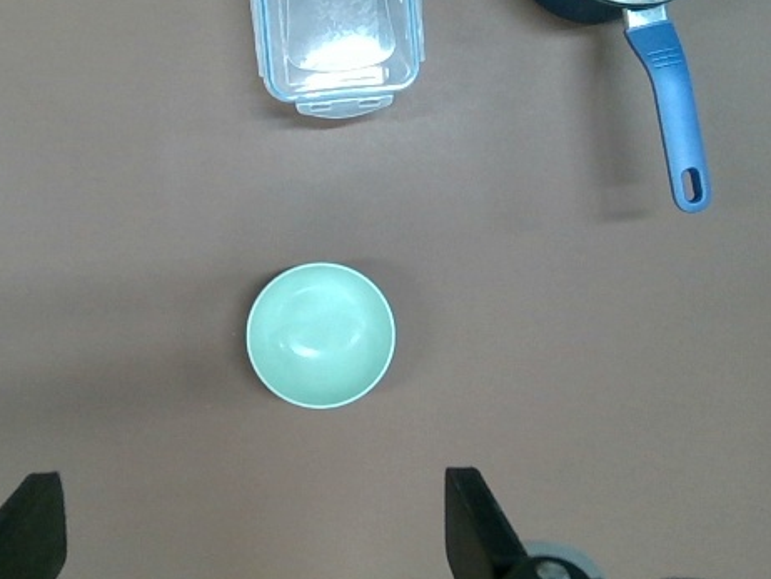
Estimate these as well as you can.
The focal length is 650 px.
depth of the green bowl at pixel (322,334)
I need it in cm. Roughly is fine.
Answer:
approx. 63 centimeters
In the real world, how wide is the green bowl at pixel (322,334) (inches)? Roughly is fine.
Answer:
approx. 6 inches
